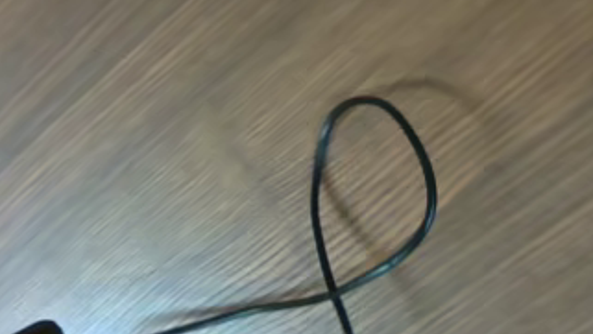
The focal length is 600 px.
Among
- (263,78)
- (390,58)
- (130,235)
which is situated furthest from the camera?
(130,235)

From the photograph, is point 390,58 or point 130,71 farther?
point 130,71

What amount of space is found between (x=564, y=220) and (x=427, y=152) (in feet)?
0.19

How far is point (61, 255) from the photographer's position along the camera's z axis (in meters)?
0.30

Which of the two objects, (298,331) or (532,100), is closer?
(532,100)

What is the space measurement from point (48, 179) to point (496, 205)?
20.8cm

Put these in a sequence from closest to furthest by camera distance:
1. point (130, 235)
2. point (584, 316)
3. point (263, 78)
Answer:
point (584, 316) → point (263, 78) → point (130, 235)

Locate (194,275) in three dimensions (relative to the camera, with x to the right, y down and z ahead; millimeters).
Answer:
(-43, 47, 271)

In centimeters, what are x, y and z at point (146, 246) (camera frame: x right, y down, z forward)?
(-6.6, 3.5, 28.0)

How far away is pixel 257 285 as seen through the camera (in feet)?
0.85

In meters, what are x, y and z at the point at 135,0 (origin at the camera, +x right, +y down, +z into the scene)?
(-0.074, -0.078, 0.286)

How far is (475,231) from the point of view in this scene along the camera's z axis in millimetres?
228

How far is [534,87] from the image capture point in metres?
0.22

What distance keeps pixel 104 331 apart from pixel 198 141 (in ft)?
0.32

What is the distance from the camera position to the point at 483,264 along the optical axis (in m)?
0.23

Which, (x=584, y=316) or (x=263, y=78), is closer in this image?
(x=584, y=316)

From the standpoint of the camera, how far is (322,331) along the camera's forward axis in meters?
0.25

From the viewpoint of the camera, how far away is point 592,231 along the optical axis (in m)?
0.21

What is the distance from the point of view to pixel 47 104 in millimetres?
302

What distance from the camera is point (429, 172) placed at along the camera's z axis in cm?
23.5

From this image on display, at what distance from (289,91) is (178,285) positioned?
9.8 centimetres

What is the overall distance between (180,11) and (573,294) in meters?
0.20

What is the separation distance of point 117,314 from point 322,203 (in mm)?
110
